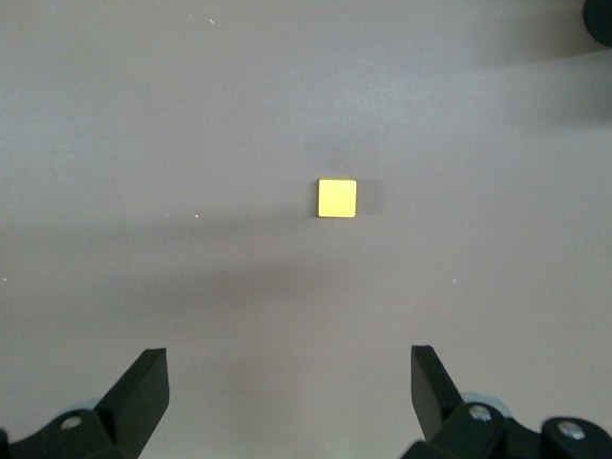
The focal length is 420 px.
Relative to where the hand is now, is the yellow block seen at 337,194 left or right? right
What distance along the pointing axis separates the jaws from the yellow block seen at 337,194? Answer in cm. 39.7
